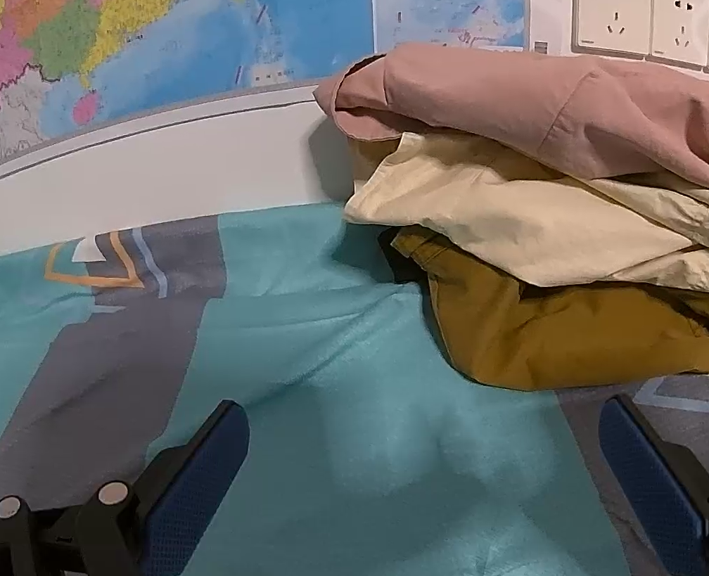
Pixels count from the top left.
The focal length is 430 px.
**Question:** How far is the point at (522, 86) from where the picture was taken? Report lengths in metres.
**Answer:** 0.190 m

**Question:** Checking: how far is the point at (265, 365) from my camera right now? Report lengths in metres.
**Answer:** 0.288 m

**Question:** In three-dimensional space, how far apart are the point at (251, 392) and the point at (256, 486)? Report lengths in metres.
**Answer:** 0.069 m

